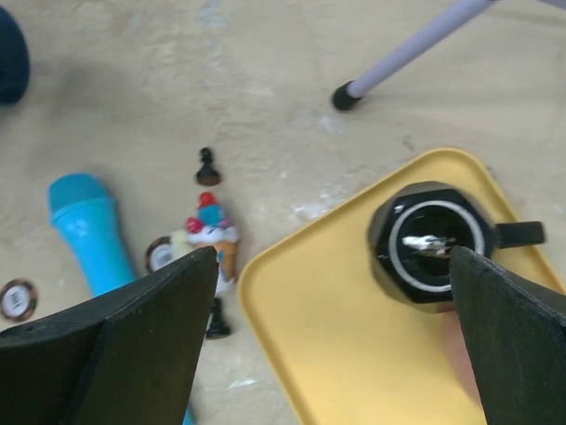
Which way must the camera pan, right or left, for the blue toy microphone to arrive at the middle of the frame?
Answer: Left.
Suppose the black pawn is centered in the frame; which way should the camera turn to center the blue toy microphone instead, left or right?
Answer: Left.
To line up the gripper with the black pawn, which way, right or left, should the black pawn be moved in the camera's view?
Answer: Right.
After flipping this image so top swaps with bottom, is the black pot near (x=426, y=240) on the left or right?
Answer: Right.
